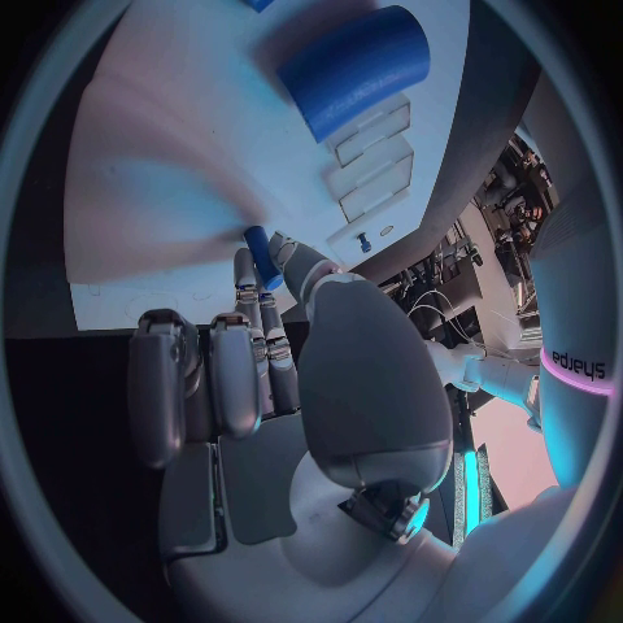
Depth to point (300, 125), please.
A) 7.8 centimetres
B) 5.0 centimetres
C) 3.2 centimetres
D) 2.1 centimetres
A) 7.8 centimetres
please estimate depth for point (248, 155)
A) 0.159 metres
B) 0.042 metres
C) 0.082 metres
C) 0.082 metres
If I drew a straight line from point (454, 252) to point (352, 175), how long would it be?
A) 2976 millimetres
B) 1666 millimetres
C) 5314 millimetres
B) 1666 millimetres
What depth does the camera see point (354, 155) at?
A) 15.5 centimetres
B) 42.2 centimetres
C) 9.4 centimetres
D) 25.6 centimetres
C) 9.4 centimetres
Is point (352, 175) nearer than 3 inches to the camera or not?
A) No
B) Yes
A) No
